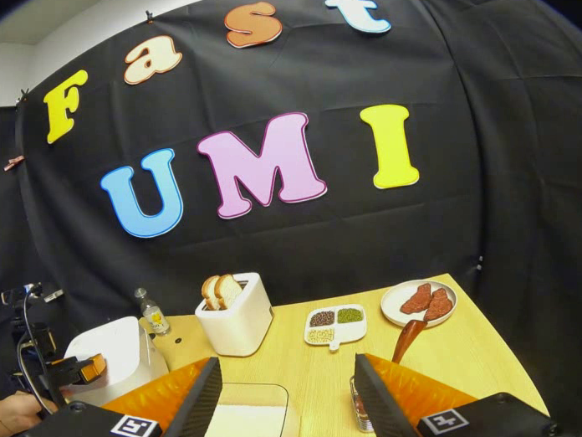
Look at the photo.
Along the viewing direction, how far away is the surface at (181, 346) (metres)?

0.670 m, roughly.

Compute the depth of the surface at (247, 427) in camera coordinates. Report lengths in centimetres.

Approximately 33.7 cm.

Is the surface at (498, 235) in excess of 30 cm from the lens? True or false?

True.

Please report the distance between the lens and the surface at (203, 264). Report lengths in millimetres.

The depth is 877 mm.

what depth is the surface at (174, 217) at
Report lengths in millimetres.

Looks like 845 mm.

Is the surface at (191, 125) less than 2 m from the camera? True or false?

True.

